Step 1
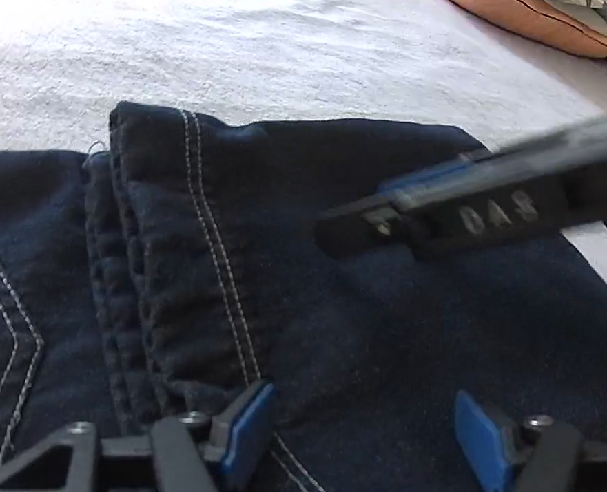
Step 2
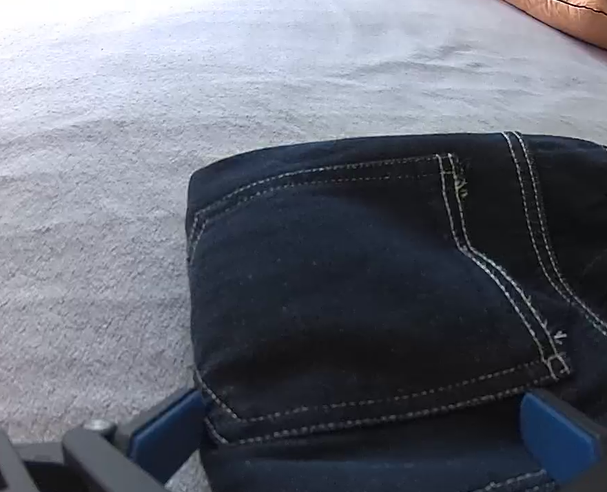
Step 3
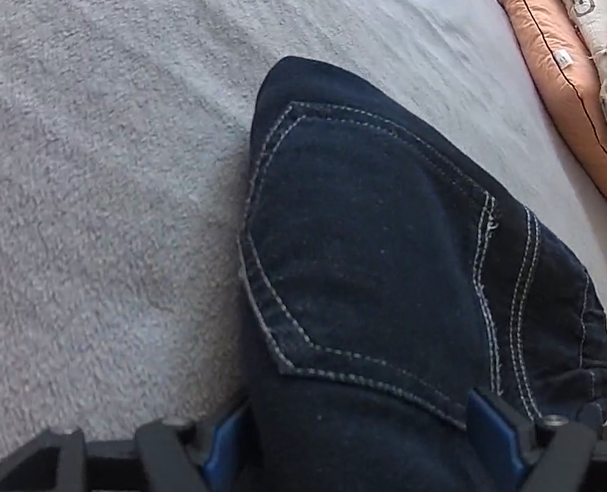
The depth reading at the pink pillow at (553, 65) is 75.6 centimetres.
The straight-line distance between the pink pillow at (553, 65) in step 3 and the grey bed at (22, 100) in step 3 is 83.6 centimetres.
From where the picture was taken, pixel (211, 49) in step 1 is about 36.9 centimetres away.
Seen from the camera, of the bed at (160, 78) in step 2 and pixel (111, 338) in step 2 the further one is the bed at (160, 78) in step 2.
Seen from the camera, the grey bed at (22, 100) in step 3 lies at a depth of 14.4 centimetres.
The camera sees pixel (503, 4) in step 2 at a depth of 88.0 centimetres.
